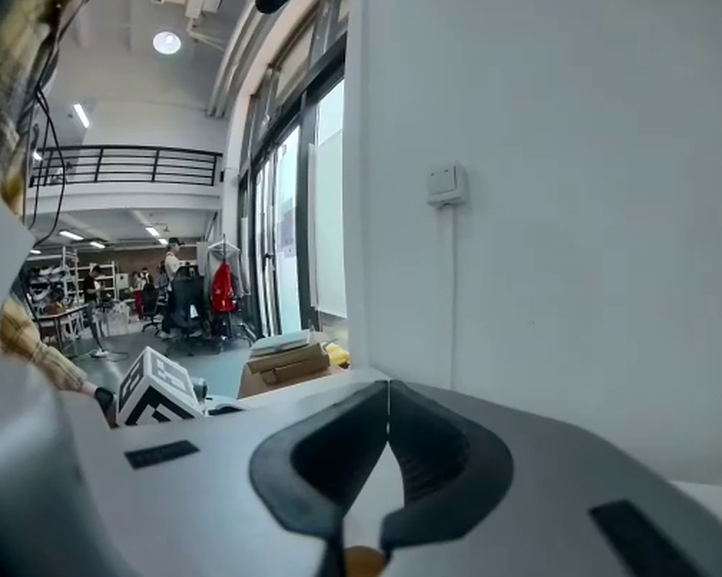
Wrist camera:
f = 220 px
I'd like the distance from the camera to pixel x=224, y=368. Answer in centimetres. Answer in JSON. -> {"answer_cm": 215}
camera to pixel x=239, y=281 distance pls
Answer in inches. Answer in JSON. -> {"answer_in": 106}
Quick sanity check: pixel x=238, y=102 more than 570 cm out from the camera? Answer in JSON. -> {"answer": false}
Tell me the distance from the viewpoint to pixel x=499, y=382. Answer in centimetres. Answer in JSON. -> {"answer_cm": 38}
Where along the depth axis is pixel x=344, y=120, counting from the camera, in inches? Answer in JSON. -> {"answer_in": 25}
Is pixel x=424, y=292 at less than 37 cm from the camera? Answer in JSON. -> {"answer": false}
